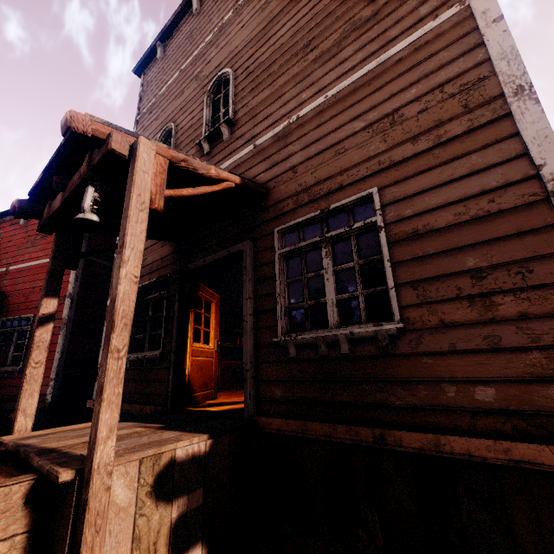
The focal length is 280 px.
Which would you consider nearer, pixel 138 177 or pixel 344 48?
pixel 138 177

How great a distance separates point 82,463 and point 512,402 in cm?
307

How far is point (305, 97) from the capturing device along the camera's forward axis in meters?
4.01

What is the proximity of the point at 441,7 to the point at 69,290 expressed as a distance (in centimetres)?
956

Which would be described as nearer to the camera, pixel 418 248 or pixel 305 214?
pixel 418 248

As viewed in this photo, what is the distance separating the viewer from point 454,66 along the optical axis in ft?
9.02

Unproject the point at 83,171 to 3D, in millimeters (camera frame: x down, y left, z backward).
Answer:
(-999, 1837, -2631)

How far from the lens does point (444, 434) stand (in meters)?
2.10

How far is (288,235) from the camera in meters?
3.87

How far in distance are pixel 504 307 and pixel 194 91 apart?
7.28 m

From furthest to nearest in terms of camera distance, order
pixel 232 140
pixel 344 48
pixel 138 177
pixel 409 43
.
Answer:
1. pixel 232 140
2. pixel 344 48
3. pixel 409 43
4. pixel 138 177

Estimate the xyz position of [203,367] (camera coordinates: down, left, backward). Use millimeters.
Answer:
(1711, 1383, -5238)

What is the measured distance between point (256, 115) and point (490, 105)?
11.1 ft

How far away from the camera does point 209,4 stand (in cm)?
698

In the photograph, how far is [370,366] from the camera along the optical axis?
263 cm

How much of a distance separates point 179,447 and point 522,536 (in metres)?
2.57

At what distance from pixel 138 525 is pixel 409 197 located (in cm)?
355

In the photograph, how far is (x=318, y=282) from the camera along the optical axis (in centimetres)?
1193

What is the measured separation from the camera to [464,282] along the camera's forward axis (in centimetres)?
231

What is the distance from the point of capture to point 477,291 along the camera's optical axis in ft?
7.32

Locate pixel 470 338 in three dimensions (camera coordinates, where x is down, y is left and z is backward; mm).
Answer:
(491, -1533, -2195)

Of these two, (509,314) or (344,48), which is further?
(344,48)

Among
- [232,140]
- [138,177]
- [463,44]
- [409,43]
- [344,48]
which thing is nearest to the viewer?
[138,177]
